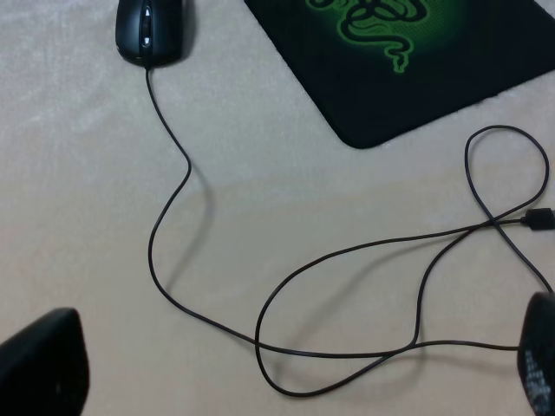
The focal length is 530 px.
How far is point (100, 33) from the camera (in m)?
0.487
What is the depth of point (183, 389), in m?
0.324
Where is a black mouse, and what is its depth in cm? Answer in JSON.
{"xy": [149, 25], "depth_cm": 45.6}
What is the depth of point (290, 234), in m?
0.379
